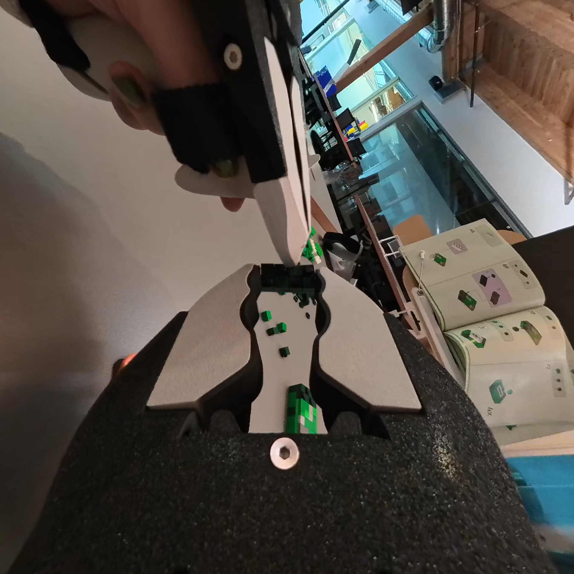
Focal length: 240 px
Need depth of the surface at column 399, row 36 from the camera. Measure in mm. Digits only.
3921
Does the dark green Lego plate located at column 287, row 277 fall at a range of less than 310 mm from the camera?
Yes
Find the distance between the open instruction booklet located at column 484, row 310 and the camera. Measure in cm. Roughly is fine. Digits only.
43
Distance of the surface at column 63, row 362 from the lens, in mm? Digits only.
117
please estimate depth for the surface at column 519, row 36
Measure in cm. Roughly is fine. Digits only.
322
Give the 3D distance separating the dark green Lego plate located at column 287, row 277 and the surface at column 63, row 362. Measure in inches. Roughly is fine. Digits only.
5
